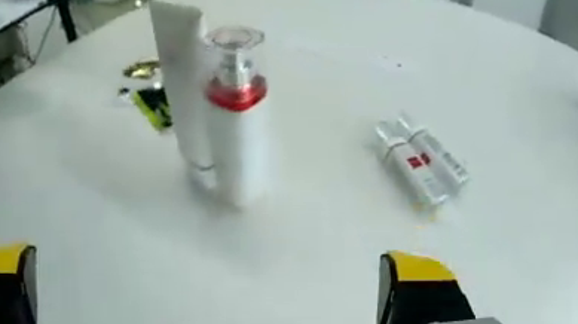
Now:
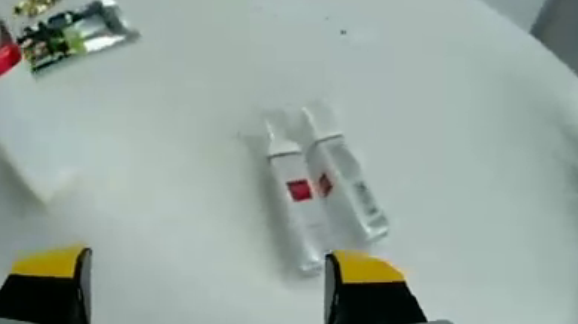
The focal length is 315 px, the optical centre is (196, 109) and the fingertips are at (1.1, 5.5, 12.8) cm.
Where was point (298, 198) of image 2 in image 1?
[415, 166]
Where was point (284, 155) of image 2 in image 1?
[398, 145]
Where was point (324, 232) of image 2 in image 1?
[434, 183]
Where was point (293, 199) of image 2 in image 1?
[412, 168]
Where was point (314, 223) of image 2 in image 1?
[427, 179]
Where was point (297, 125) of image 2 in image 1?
[397, 128]
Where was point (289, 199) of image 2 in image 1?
[410, 169]
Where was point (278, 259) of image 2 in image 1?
[412, 208]
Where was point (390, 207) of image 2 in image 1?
[467, 163]
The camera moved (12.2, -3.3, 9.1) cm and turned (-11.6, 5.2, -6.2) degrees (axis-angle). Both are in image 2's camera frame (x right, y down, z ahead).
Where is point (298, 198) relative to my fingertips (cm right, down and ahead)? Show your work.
Match in image 1: (415, 166)
Lens distortion: too large to triangulate
Estimated depth: about 18.6 cm
Right of the camera: about 6.4 cm
Down from the camera: about 5.6 cm
From the fingertips = (right, down, depth) - fingertips = (6.4, 5.6, 18.6) - (1.1, 5.5, 12.8) = (5.3, 0.1, 5.8) cm
Is that point where the fingertips would close? no
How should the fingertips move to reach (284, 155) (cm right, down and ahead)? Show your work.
Match in image 1: (398, 145)
Lens distortion: too large to triangulate
Estimated depth: about 21.0 cm
Right of the camera = (x - centre x) * depth / focal length = (284 - 196) * 21.0 / 315 = 5.9 cm
Down from the camera = (y - centre y) * depth / focal length = (155 - 109) * 21.0 / 315 = 3.1 cm
From the fingertips = (right, down, depth) - fingertips = (5.9, 3.1, 21.0) - (1.1, 5.5, 12.8) = (4.8, -2.4, 8.2) cm
Is that point where the fingertips would close? no
